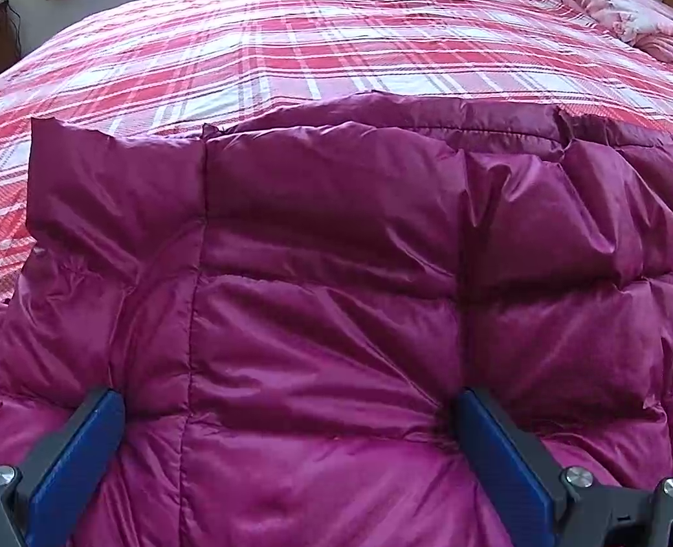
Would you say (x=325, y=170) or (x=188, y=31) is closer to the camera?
(x=325, y=170)

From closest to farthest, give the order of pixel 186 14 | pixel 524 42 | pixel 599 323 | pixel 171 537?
pixel 171 537 < pixel 599 323 < pixel 524 42 < pixel 186 14

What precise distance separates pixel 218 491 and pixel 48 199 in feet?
0.34

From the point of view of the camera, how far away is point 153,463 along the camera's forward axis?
9.0cm

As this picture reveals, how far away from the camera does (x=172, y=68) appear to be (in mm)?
351

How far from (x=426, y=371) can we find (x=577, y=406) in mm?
51

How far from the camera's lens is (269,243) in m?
0.11

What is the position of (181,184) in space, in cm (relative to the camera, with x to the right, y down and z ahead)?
(-4.6, -2.7, 11.2)

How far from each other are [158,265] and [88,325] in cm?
2.8

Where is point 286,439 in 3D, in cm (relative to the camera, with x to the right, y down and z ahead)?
(-1.2, 4.2, 9.5)

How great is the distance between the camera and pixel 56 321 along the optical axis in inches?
3.86

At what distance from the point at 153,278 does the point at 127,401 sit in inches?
1.49

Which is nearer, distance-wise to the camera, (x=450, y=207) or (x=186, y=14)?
(x=450, y=207)

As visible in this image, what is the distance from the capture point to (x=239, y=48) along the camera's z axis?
37.2 cm

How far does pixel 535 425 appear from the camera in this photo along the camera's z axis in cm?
10.4

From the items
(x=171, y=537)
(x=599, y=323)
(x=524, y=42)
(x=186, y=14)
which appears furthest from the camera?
(x=186, y=14)

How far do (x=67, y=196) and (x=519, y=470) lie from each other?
0.14 m

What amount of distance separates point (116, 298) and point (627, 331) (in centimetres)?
15.7

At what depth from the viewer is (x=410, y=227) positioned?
109mm

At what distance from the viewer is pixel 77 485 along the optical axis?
0.07 m

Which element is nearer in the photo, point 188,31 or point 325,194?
point 325,194

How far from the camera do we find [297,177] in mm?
109

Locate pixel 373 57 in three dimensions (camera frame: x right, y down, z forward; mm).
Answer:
(41, -208, 347)
